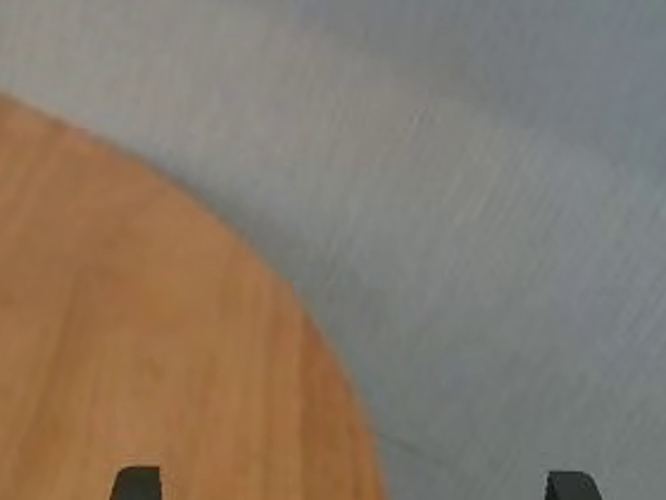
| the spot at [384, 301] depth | 59 cm. |
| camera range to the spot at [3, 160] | 52 cm. |
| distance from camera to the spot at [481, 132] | 54 cm. |
